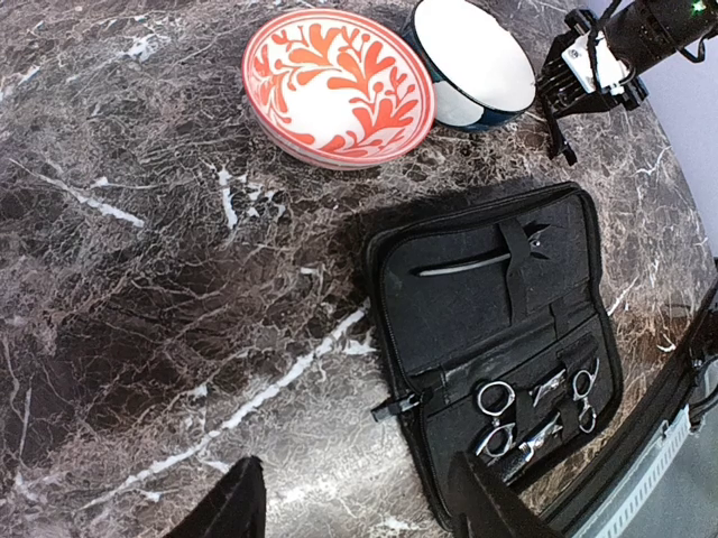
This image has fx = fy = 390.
[request] Please indicate whether the case at pixel (517, 319) is to the right or left of the gripper jaws in the image.
[reply] Right.
[request] For the orange-patterned bowl at pixel (340, 92), the stationary target, which direction must the case at pixel (517, 319) be moved horizontally in the image?
[reply] Left.
[request] Using the case at pixel (517, 319) as the origin, is the orange-patterned bowl at pixel (340, 92) up or down along the image's vertical axis?
[reply] Up.
